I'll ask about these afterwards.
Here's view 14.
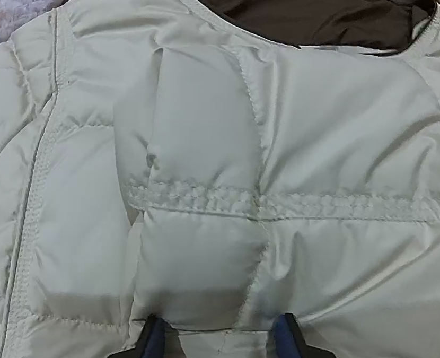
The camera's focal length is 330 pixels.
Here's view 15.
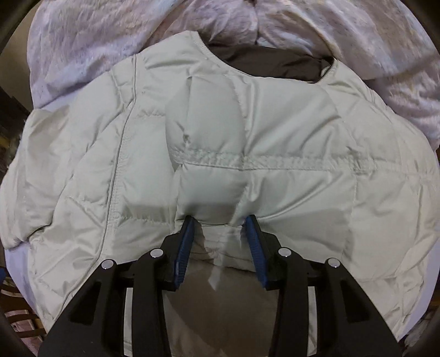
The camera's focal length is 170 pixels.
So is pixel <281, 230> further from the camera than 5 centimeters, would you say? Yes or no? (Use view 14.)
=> yes
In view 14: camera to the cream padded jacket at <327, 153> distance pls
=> Approximately 12.8 centimeters.
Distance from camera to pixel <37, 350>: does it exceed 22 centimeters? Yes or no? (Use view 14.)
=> no
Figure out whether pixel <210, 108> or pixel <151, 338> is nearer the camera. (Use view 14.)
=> Going with pixel <151, 338>.
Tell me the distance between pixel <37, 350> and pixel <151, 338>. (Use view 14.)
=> Roughly 6.8 centimeters.
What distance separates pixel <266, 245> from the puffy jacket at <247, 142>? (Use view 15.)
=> Roughly 7.3 centimeters in a straight line.
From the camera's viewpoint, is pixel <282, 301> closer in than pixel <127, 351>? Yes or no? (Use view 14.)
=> no
